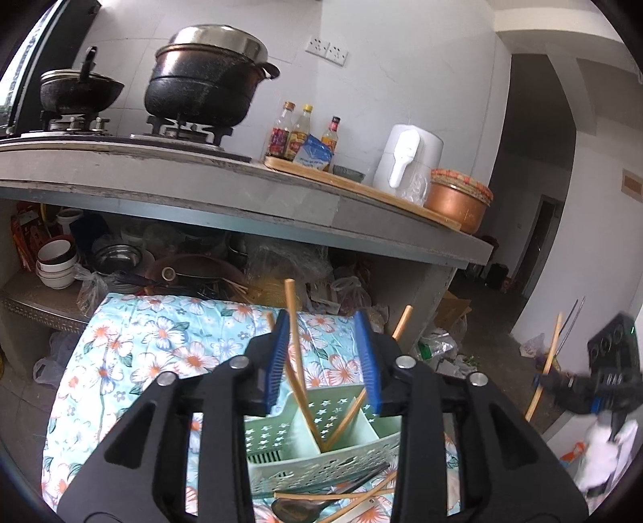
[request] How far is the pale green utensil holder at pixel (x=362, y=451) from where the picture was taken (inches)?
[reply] Around 6.0 inches
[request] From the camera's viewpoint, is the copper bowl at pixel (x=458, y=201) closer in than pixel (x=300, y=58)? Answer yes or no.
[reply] Yes
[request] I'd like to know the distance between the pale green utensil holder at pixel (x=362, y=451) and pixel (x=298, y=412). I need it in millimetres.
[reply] Around 68 millimetres
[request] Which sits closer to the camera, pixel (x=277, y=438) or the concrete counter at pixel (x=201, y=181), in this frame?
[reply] Pixel (x=277, y=438)
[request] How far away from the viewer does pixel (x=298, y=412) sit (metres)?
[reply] Around 0.191 metres
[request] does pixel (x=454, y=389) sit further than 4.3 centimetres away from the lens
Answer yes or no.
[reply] Yes
